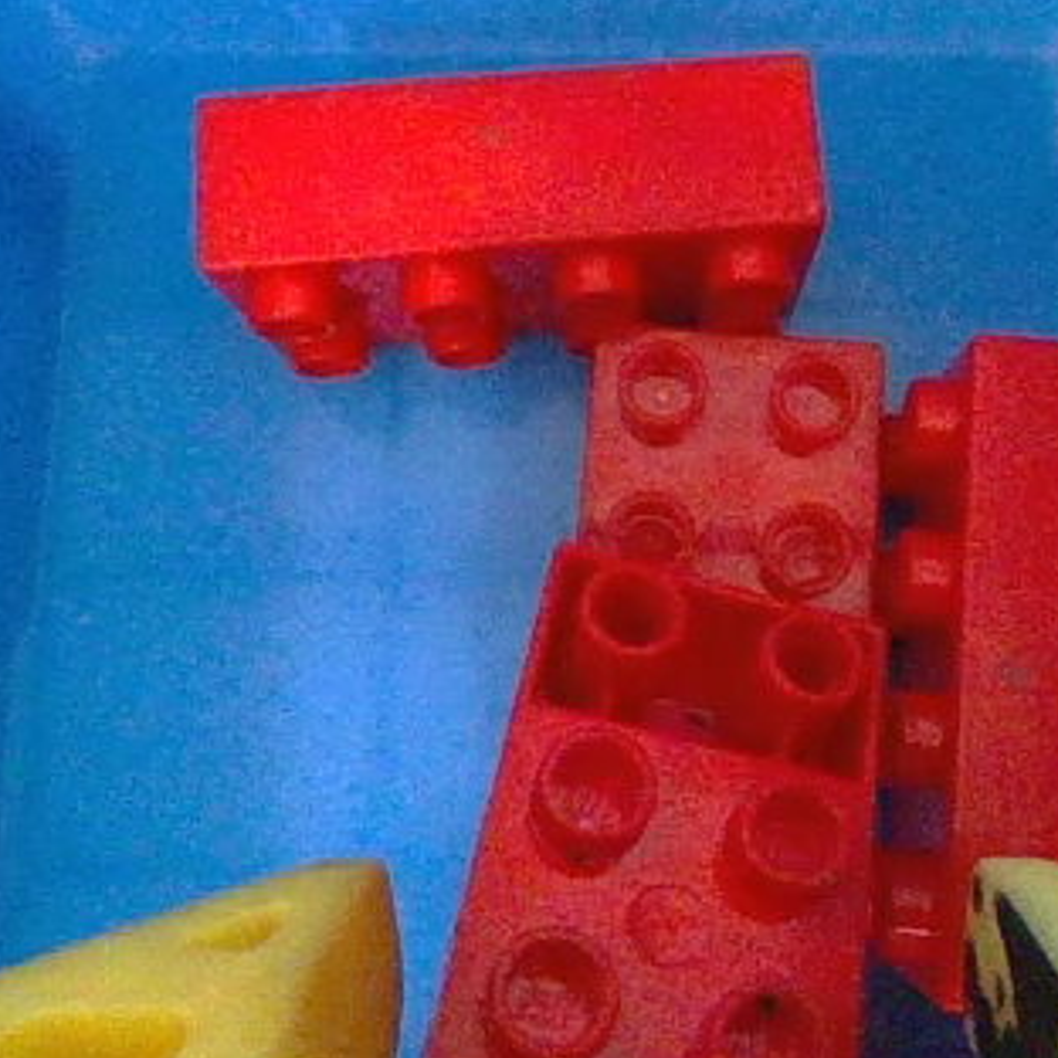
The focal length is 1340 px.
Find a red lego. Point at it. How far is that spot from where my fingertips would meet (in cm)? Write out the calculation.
Where the fingertips would meet: at (680, 931), depth ≈ 9.3 cm
Red lego: at (588, 205), depth ≈ 13.4 cm
Forward = object depth - fingertip depth = 13.4 - 9.3 = 4.1 cm
Right of the fingertips ≈ -0.9 cm
Down from the fingertips ≈ -5.8 cm
Distance = sqrt(forward^2 + right^2 + down^2) = sqrt(4.1^2 + (-0.9)^2 + (-5.8)^2) = 7.2 cm
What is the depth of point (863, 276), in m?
0.164
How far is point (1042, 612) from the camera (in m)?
0.128
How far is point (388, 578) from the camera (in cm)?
15.8
